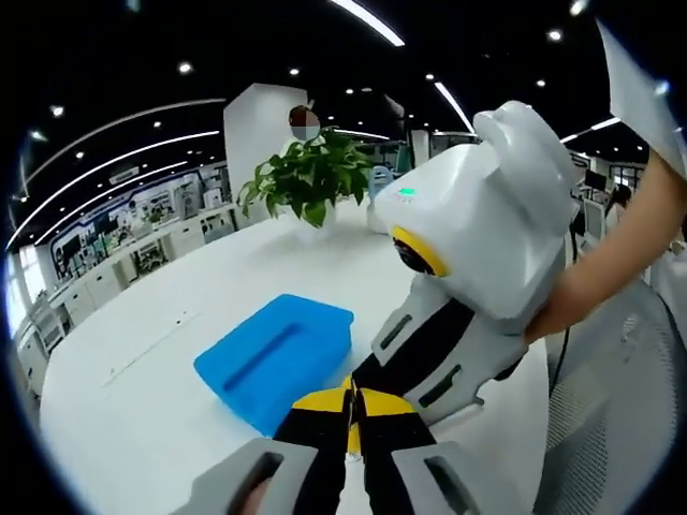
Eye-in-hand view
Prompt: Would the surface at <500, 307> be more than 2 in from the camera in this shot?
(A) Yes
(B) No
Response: (A)

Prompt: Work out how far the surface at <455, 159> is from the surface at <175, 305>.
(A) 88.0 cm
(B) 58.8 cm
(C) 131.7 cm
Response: (B)

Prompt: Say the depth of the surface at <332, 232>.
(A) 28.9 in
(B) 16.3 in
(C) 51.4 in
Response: (A)

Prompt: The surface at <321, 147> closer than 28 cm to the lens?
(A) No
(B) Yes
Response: (A)

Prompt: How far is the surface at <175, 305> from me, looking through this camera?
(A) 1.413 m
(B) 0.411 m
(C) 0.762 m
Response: (B)

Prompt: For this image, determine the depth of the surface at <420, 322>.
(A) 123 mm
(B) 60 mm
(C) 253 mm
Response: (A)

